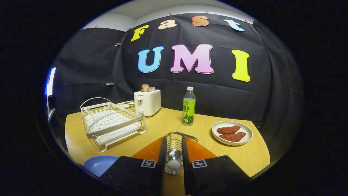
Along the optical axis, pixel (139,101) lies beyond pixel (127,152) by 25.9 cm.
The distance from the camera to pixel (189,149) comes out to 10.0 cm.
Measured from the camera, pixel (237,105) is 55.7 cm away.
